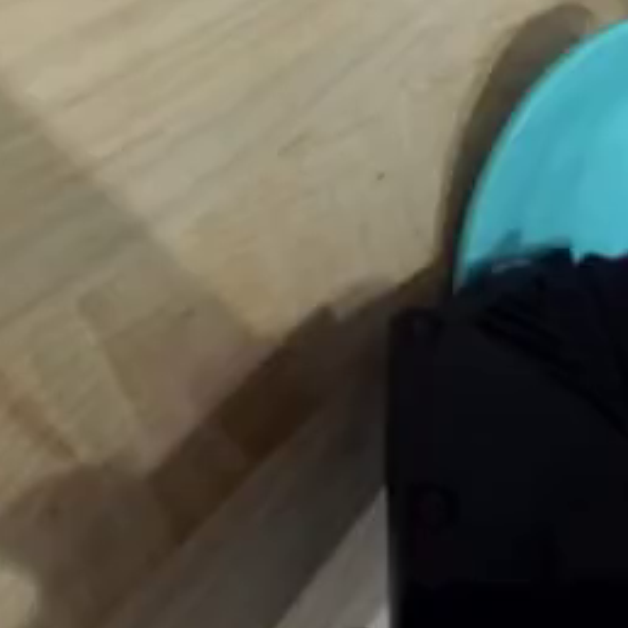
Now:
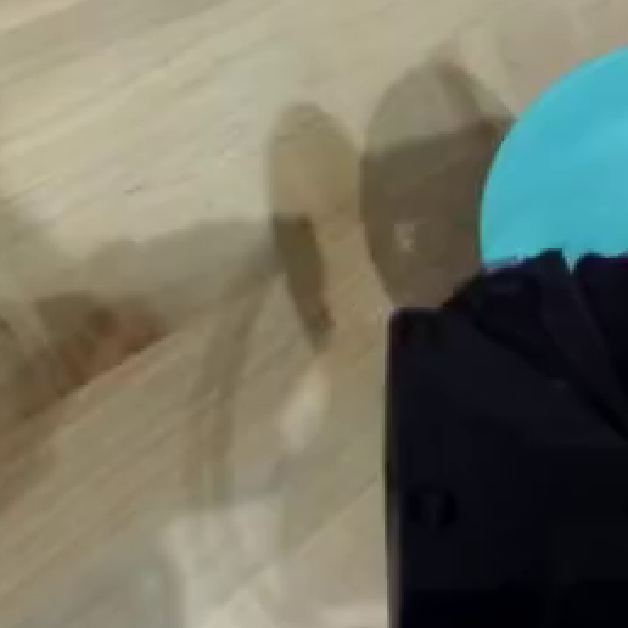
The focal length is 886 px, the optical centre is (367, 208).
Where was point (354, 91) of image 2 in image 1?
out of view
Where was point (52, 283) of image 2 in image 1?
[143, 341]
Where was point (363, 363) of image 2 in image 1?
hidden
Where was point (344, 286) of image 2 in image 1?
hidden
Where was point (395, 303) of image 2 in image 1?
hidden
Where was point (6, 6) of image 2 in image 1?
out of view
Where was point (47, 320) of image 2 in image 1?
[130, 416]
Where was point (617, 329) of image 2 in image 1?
on the gripper
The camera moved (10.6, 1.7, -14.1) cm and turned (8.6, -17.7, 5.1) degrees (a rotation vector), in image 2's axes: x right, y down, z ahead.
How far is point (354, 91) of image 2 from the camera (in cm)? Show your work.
Same point in image 1: out of view, so can't triangulate
Depth by eye ≈ 33.4 cm
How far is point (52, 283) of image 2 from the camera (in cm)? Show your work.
Same point in image 1: (143, 341)
Lens distortion: small
Corrected for the turn = (143, 341) rotated by (-8.6, 17.7, -5.1) degrees = (437, 484)
Parallax in x = 437 - 52 = 385 px
Pixels from centre = 437 - 367 = 70 px
Depth = (focal length × move right - pixels from centre × move ahead) / parallax = (886 × 10.6 - 70 × (-14.1)) / 385 = (9391.6 - (-987)) / 385 = 10378.6 / 385 = 27.0 cm
